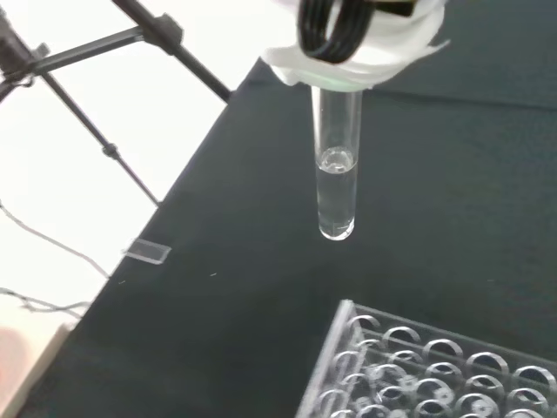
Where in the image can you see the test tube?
(337,166)

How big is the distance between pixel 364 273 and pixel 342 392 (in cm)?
11.2

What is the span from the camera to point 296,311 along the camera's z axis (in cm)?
42.9

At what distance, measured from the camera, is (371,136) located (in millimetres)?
532

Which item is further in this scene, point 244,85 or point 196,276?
point 244,85

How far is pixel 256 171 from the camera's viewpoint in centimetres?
53.9

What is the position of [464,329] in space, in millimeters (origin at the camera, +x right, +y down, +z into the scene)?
(133, 87, 388)

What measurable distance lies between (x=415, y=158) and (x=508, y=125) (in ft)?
0.30

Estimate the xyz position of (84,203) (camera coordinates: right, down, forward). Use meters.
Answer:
(-0.591, -0.020, 1.611)

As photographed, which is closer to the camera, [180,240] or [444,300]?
[444,300]

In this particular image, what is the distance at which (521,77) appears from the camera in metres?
0.53

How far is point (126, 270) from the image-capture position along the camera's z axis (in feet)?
1.64

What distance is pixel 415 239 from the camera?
1.457 ft

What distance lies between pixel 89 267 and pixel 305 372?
1.22 metres

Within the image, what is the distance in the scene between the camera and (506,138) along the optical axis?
1.605ft

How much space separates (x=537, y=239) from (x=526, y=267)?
28 mm

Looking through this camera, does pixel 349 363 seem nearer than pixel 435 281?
Yes

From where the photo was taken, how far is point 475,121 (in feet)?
1.68
